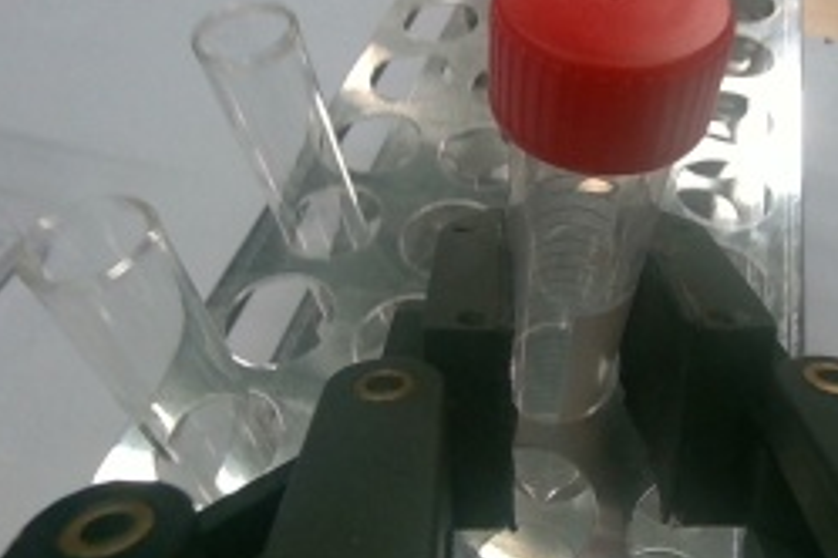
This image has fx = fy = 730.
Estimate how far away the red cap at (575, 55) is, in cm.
5.9
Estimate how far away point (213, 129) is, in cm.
26.9
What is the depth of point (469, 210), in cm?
13.9
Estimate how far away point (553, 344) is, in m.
0.088
